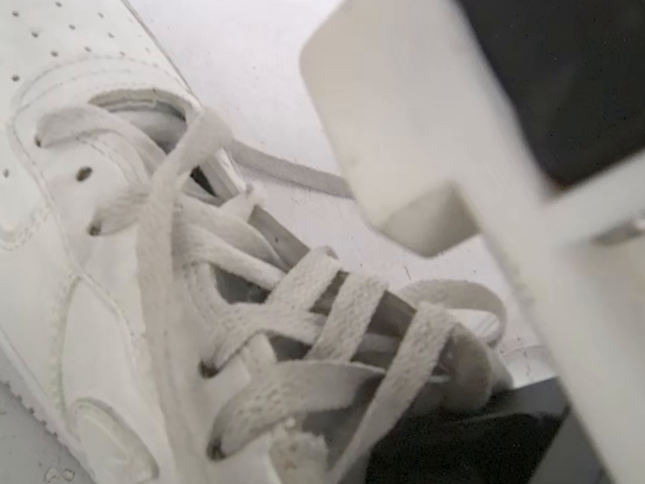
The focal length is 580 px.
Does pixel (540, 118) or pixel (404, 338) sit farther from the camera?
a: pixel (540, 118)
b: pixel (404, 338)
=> b
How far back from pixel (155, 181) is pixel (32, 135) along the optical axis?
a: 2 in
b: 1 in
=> b
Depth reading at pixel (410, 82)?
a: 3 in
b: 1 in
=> a
